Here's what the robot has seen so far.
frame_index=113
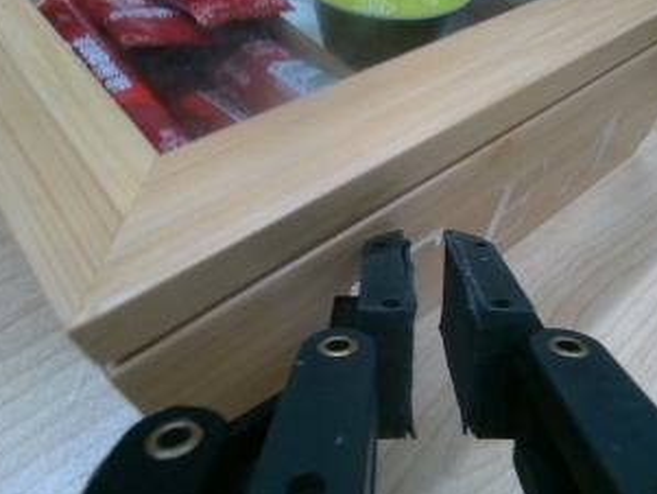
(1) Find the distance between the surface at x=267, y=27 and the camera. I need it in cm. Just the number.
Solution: 13.5
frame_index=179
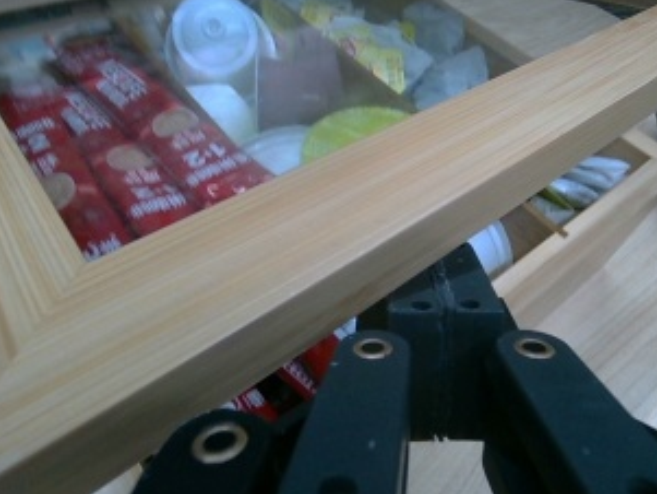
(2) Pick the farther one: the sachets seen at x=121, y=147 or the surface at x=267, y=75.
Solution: surface at x=267, y=75
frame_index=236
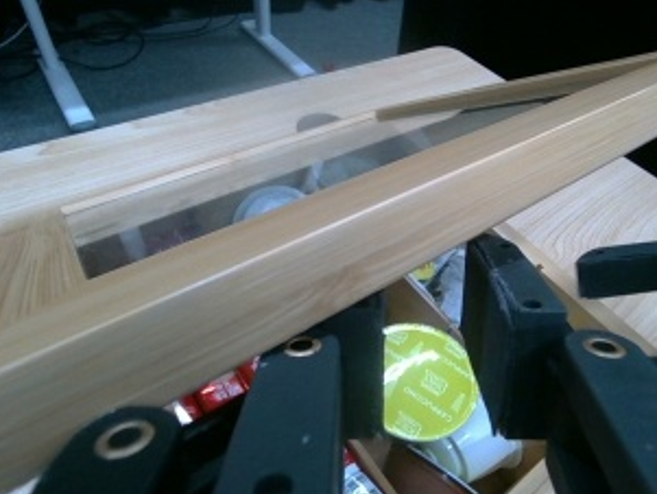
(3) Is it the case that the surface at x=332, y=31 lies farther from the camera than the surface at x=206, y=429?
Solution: yes
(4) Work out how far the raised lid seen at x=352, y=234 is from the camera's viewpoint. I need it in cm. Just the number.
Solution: 7.3
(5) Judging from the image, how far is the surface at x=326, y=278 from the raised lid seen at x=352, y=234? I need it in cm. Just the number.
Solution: 0.8
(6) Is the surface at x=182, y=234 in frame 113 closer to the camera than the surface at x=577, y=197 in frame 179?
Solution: yes
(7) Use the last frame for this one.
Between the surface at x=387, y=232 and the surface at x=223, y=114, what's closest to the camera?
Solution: surface at x=387, y=232
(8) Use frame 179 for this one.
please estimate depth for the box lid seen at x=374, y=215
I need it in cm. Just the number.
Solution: 8.4
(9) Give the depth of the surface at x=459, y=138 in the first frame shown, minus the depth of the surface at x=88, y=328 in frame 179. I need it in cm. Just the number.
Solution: 2.5
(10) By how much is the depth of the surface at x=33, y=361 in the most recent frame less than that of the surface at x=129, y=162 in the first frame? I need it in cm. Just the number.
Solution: 2.4
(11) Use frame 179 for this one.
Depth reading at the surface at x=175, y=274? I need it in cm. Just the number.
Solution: 7.8
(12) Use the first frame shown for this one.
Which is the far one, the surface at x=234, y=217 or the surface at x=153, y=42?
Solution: surface at x=153, y=42
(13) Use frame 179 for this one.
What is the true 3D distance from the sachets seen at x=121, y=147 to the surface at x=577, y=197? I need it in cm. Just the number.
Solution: 16.8
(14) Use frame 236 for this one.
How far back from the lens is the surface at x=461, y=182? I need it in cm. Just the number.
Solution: 8.0
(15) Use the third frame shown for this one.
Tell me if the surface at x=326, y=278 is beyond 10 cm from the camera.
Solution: no
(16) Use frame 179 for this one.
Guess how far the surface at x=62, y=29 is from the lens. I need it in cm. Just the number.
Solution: 21.6
